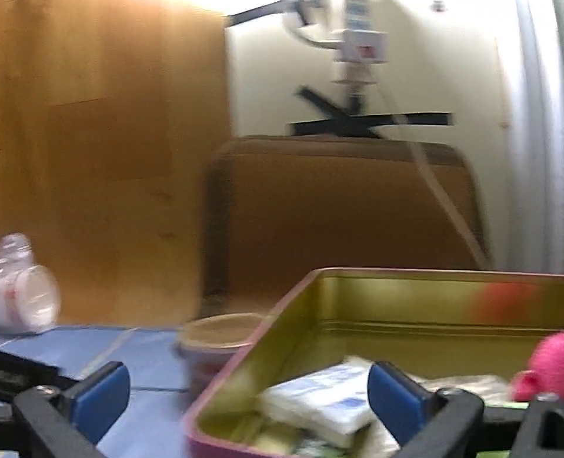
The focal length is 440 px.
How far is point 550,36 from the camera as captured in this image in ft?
1.653

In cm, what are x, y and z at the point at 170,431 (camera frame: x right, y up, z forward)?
(-7.9, -14.5, 28.4)

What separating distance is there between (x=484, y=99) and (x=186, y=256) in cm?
49.4

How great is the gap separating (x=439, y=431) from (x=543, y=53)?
65.0 centimetres

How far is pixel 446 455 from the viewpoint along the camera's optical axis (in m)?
0.065

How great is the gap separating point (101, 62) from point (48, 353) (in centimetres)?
39.5

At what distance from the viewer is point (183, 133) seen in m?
0.572

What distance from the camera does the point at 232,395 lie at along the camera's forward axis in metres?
0.236

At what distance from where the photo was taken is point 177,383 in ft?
1.200

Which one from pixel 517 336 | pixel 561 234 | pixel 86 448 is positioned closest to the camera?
pixel 86 448

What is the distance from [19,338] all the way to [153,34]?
1.455ft

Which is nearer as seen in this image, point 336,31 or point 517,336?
point 517,336

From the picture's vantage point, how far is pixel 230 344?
316 millimetres

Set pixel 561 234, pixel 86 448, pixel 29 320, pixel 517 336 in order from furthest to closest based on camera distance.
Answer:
pixel 561 234, pixel 29 320, pixel 517 336, pixel 86 448

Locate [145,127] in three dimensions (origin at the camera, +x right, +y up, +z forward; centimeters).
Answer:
(-18.3, 14.1, 56.8)

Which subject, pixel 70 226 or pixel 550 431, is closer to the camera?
pixel 550 431

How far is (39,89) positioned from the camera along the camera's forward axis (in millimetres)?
553

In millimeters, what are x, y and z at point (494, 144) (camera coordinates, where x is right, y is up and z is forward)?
(320, 130, 598)

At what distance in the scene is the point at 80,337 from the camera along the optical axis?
48.9 centimetres

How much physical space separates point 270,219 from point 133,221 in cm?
19.4

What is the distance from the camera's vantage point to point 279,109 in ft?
1.902

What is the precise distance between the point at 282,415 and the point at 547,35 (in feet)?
2.004

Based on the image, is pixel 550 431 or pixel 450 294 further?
pixel 450 294
